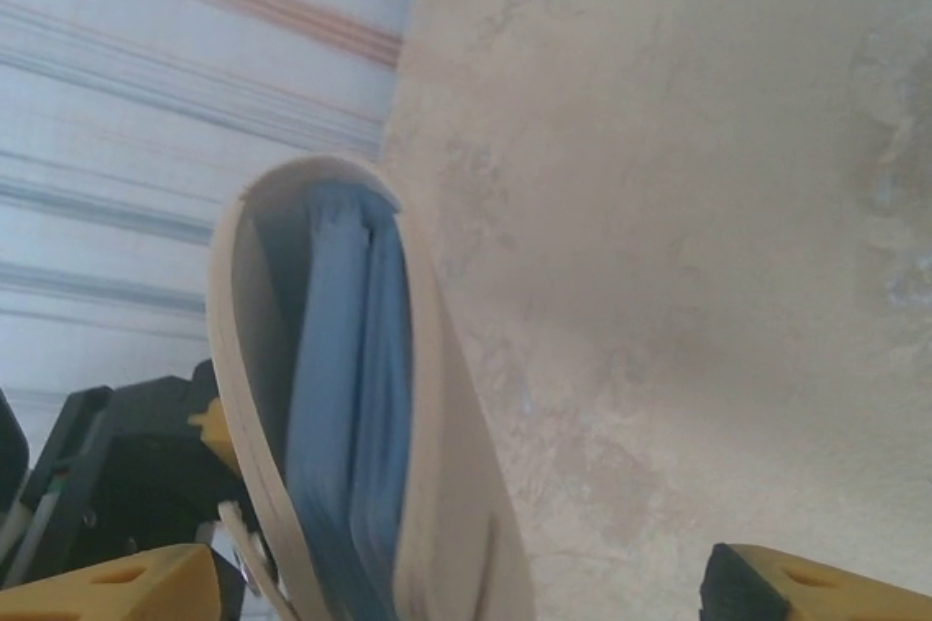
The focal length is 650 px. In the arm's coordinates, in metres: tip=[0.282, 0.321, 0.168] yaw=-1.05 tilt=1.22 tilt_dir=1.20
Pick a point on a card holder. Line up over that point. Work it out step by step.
Card holder: pixel (349, 446)
Going straight down, the gripper lands at: (462, 574)
Error right in the picture ≈ -0.002 m
Error up in the picture ≈ 0.017 m
Picture right, in the arm's axes = (cos(yaw), sin(yaw)) = (cos(-1.05), sin(-1.05)) = (0.498, -0.867)
Picture up, in the arm's axes = (-sin(yaw), cos(yaw)) = (0.867, 0.498)
Move = error right · picture right + error up · picture up = -0.002 · (0.498, -0.867) + 0.017 · (0.867, 0.498) = (0.014, 0.010) m
Goal = tip + move = (0.282, 0.321) + (0.014, 0.010) = (0.296, 0.331) m
Length of the move = √(0.014² + 0.010²) = 0.017 m
Lined up to begin with (within 0.02 m)? 0.017 < 0.02, so yes
